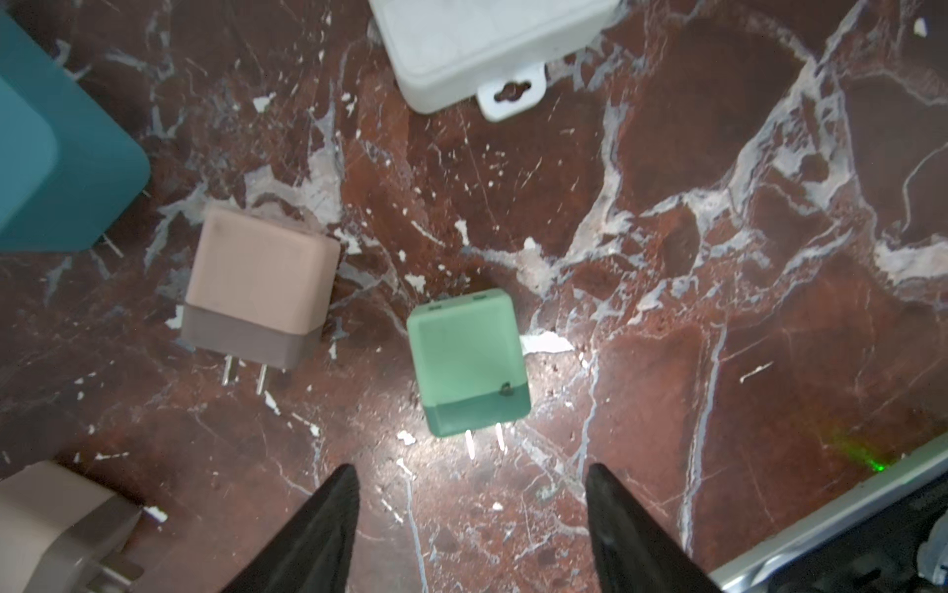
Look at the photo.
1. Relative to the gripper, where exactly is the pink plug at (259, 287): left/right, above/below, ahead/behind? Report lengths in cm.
7.1cm to the left, 3.9cm up and 4.2cm forward from the fingertips.
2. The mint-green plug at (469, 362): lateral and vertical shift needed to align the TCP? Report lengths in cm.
0.0cm to the right and 1.2cm up, then it's aligned.
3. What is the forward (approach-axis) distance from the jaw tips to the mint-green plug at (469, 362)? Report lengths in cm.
3.8cm.
